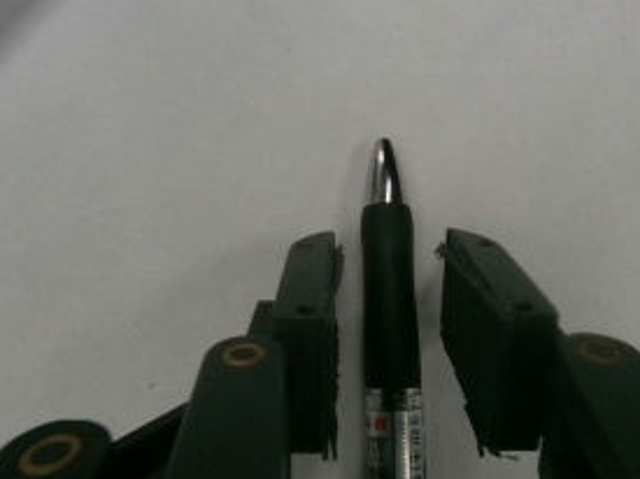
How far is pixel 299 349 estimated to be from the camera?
7.2cm

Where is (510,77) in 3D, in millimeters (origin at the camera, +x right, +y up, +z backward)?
(48, 41, -125)

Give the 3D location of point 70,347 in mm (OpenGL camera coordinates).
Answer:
(-54, -24, -111)

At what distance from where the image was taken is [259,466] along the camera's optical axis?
5.1cm

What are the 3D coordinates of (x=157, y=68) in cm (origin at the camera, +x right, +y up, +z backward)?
(-4.0, 4.2, -12.4)

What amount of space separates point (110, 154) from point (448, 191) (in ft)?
0.26

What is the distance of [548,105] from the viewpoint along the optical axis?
123 mm

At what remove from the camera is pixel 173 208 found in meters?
0.12

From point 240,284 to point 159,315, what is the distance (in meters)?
0.02

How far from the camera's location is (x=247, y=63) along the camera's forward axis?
0.12 meters

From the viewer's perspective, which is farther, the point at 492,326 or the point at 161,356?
the point at 161,356

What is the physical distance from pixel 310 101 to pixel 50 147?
0.204ft

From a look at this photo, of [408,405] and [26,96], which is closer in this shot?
[408,405]

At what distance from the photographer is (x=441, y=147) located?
4.76 inches

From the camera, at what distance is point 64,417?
0.11m

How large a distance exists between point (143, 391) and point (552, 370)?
8.2 centimetres

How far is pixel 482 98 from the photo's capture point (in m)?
0.12

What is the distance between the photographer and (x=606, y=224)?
0.12m

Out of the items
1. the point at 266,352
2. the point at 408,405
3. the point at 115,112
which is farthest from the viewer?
the point at 115,112

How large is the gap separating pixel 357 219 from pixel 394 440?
0.159 feet

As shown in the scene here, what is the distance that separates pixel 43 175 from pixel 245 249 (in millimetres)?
50

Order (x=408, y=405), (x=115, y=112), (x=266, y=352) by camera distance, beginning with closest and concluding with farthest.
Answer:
(x=266, y=352), (x=408, y=405), (x=115, y=112)

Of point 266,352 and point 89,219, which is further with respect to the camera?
point 89,219
